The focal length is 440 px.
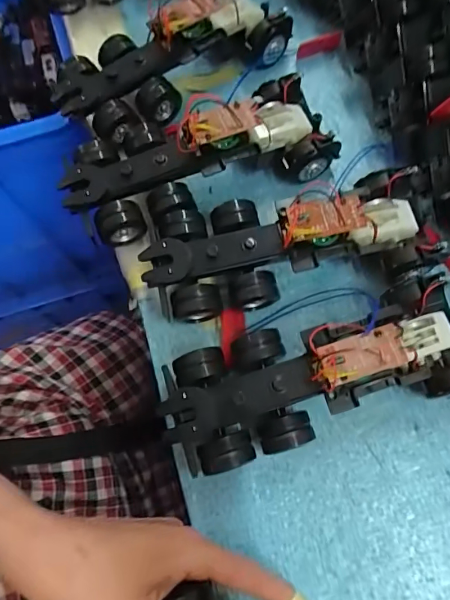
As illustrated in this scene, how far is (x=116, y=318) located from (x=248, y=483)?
0.28 m

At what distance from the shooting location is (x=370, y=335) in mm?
243

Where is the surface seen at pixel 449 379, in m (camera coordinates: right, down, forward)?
(0.131, 0.046, 0.254)

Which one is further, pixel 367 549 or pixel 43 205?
pixel 43 205

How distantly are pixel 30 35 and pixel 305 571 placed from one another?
0.78 metres

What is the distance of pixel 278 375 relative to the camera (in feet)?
0.84

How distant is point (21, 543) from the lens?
0.21m

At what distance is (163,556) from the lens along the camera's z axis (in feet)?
0.72

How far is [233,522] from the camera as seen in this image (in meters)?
0.27

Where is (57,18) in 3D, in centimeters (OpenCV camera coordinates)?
(-14.7, -24.7, 38.3)

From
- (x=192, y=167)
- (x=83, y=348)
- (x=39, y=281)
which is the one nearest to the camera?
(x=192, y=167)

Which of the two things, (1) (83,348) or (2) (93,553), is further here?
(1) (83,348)

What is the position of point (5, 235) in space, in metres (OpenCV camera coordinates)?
(-0.256, -0.075, 0.511)

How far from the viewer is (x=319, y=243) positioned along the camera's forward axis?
0.28 meters

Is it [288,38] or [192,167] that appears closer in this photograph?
[192,167]

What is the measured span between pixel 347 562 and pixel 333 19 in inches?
16.07

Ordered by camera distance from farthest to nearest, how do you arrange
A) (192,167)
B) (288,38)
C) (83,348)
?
(83,348) > (288,38) > (192,167)

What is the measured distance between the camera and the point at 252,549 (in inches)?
10.23

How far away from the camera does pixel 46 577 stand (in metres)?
0.20

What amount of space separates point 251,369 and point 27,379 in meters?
0.25

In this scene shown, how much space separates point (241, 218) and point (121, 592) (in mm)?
217

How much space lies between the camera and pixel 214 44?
33.8 centimetres

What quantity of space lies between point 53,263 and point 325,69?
1.363ft
